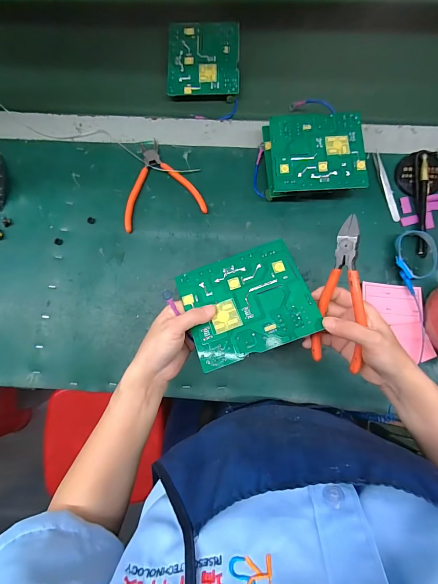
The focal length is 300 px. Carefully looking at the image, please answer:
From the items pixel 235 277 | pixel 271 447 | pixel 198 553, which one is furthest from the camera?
pixel 235 277

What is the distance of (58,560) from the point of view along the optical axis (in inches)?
8.28

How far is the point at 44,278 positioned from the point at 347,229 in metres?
0.430

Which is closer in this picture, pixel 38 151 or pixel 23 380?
pixel 23 380

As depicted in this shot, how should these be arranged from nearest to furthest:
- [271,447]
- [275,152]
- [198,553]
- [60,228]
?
[198,553], [271,447], [275,152], [60,228]

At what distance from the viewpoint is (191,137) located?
1.576ft

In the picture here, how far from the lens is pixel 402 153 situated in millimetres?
459

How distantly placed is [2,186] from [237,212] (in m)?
0.370

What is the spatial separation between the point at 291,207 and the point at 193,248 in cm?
16.7

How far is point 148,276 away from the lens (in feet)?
1.488

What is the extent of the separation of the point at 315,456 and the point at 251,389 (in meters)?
0.244

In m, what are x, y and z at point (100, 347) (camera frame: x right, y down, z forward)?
(-0.176, 0.083, 0.439)

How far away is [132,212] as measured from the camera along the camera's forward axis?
46.3 cm

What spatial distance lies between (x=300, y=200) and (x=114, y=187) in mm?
293

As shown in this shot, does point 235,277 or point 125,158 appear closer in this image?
point 235,277

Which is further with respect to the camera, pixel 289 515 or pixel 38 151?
pixel 38 151

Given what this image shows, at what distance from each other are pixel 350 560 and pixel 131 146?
535 millimetres

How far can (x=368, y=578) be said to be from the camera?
0.145 meters

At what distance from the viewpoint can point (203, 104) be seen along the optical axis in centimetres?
49.3

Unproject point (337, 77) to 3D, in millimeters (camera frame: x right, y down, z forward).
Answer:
(209, -378, 522)

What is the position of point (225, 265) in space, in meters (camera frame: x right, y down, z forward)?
(0.007, -0.031, 0.340)

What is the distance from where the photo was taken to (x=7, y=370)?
1.443 feet

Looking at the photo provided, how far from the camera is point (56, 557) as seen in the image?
212 millimetres
